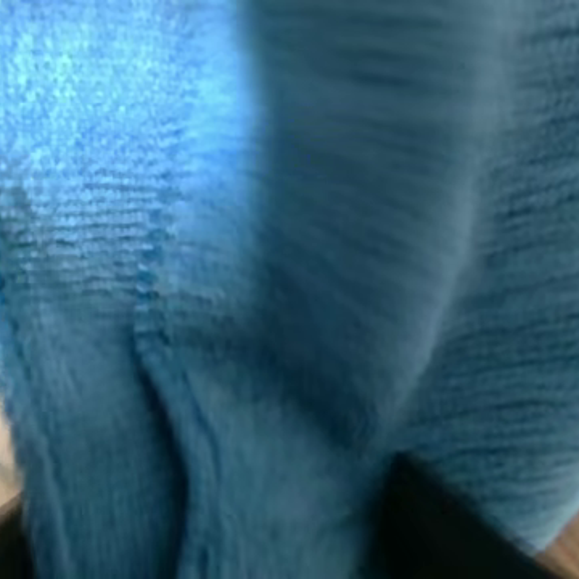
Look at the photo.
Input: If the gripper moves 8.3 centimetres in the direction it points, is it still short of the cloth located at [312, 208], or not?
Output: nope
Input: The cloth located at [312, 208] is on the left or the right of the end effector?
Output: right
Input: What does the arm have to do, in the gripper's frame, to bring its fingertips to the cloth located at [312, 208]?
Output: right by 1.7 centimetres, up by 3.7 centimetres and forward by 4.4 centimetres
